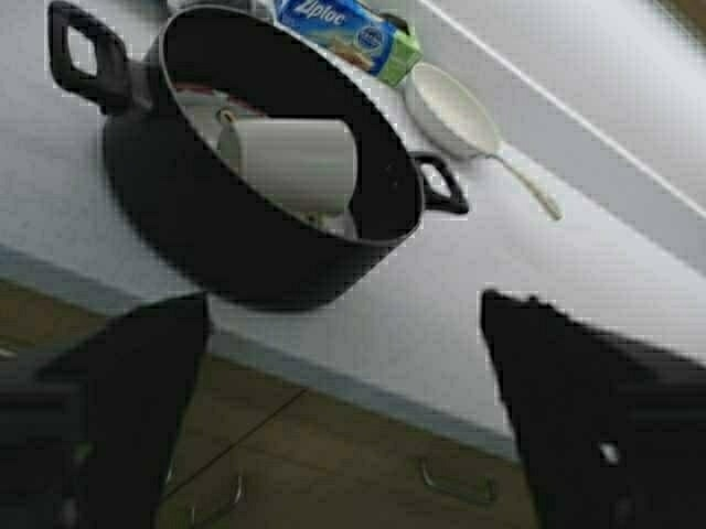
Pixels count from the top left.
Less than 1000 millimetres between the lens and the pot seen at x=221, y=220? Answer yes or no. Yes.
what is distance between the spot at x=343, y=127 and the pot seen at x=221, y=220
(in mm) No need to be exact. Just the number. 130
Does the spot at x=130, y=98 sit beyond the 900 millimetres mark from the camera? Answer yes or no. No.
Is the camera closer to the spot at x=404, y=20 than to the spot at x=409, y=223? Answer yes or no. No.
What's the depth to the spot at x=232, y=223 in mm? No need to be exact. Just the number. 445
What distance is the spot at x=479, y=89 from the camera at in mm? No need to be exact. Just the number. 985
